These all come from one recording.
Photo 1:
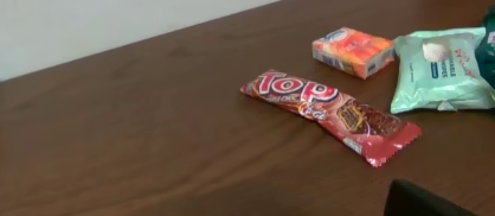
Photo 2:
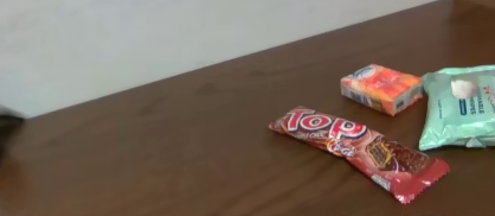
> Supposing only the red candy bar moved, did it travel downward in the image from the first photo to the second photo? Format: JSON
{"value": "yes"}
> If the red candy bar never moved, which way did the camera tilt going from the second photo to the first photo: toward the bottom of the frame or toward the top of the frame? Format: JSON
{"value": "toward the bottom of the frame"}
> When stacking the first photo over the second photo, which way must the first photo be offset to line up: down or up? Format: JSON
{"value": "down"}
